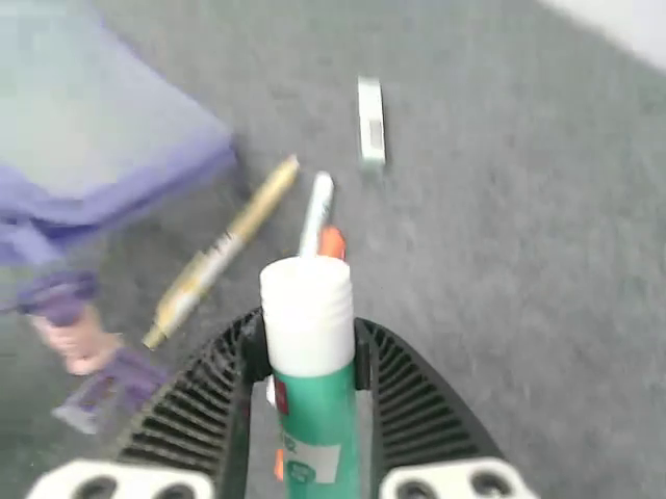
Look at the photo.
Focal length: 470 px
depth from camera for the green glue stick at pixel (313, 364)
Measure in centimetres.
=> 11 centimetres
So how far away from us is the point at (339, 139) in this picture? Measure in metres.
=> 0.34 metres
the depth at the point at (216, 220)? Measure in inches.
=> 12 inches
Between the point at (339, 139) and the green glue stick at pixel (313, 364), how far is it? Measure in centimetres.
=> 25 centimetres
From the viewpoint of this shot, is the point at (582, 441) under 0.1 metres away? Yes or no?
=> no
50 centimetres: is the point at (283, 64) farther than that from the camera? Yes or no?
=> no
